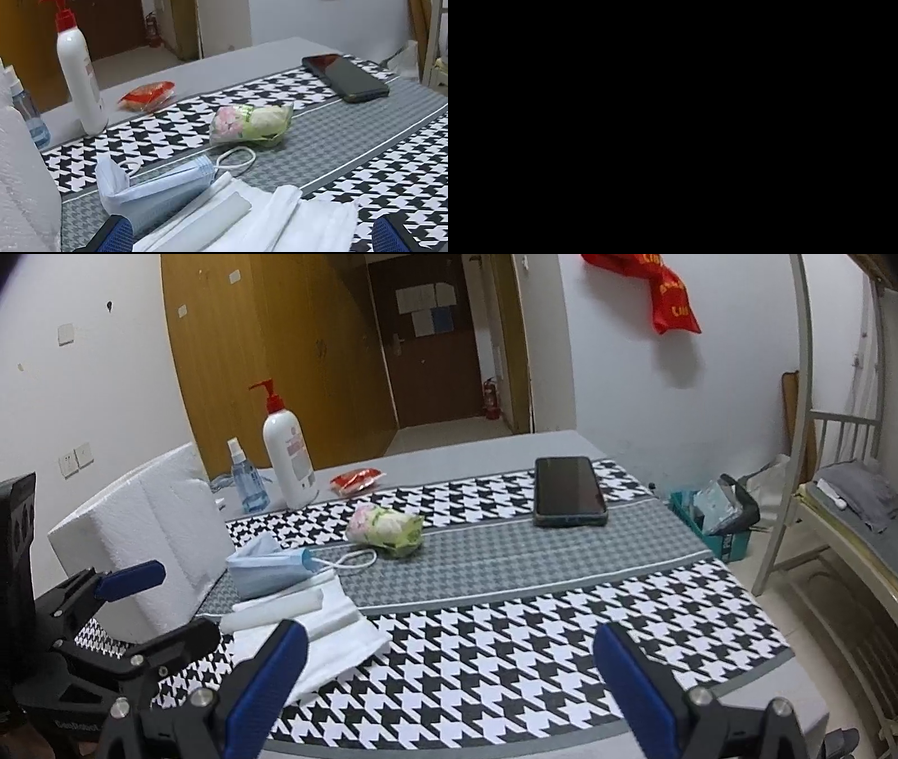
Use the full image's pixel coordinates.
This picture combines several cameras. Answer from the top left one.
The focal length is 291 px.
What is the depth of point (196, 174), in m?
0.226
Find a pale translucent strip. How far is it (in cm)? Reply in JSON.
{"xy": [193, 240], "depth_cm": 20.6}
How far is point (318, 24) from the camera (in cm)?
156.6
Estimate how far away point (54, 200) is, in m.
0.232
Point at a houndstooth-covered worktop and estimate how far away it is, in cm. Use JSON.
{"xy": [414, 181], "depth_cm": 24.5}
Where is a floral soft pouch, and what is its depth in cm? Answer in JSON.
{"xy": [250, 124], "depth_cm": 29.4}
